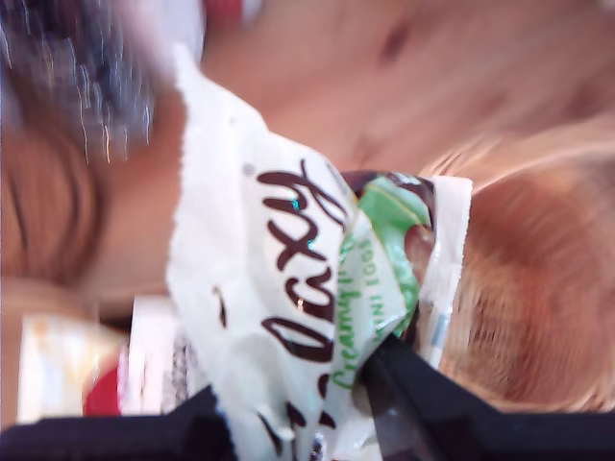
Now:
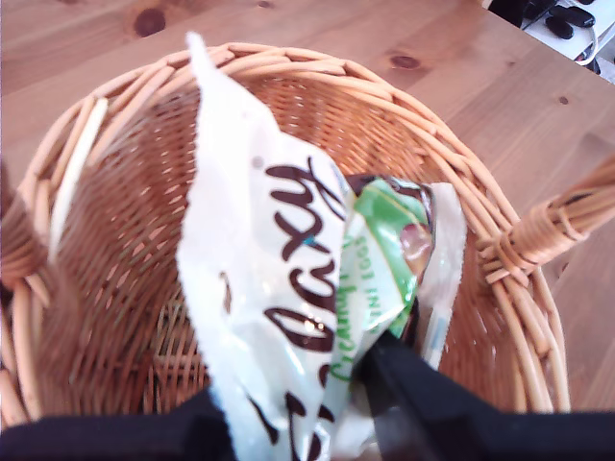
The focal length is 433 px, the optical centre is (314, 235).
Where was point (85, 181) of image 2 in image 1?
hidden
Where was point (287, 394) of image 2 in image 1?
moved
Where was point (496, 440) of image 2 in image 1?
on the gripper
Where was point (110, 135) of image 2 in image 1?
hidden
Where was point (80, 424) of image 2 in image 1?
on the gripper
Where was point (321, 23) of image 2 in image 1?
[497, 80]
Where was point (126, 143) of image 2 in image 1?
hidden
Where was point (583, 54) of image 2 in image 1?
out of view
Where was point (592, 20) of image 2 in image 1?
out of view
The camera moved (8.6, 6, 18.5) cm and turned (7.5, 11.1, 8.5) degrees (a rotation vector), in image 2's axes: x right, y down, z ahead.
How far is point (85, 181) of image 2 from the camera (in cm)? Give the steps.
Match in image 1: hidden, so can't triangulate
Depth ~ 15.3 cm
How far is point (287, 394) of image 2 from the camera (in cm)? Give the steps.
Match in image 1: it moved, so can't triangulate
Depth ~ 6.9 cm
